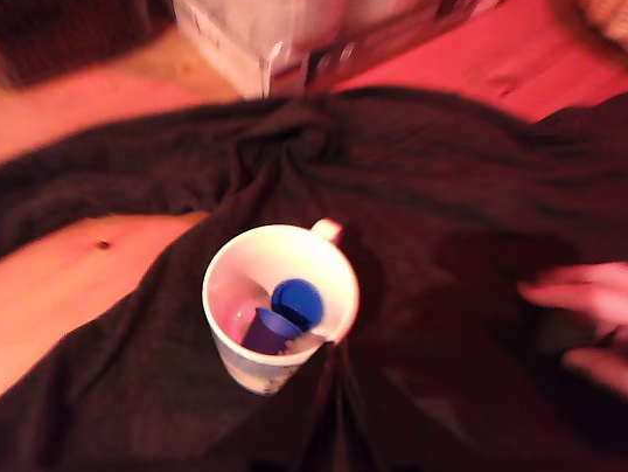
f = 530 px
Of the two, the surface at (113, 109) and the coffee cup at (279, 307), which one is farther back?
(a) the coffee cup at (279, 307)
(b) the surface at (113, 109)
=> b
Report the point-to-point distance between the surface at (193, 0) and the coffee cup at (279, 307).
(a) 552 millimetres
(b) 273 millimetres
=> b
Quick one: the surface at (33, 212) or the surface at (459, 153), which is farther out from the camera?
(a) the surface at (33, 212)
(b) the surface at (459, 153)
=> b
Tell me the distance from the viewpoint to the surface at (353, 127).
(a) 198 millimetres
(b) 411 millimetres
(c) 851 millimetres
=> b
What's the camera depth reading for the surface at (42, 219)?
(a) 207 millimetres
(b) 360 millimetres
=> b
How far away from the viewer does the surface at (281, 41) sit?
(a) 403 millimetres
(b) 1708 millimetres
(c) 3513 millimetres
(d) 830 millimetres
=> a
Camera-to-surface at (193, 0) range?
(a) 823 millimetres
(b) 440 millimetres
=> b
